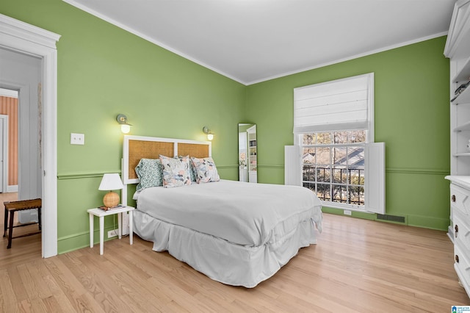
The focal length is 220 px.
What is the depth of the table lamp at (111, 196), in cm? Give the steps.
Endpoints: (115, 172), (106, 208)
Actual size ≈ 41.5 cm
Size in pixels = √((115 − 106)² + (208 − 172)²) = 37 px
Depth = focal length × actual size ÷ size in pixels = 220 × 41.5 ÷ 37 = 246.8 cm
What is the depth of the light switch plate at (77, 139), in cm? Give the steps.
Endpoints: (70, 139), (84, 139)
Actual size ≈ 16.5 cm
Size in pixels = 84 − 70 = 14 px
Depth = focal length × actual size ÷ size in pixels = 220 × 16.5 ÷ 14 = 259.3 cm
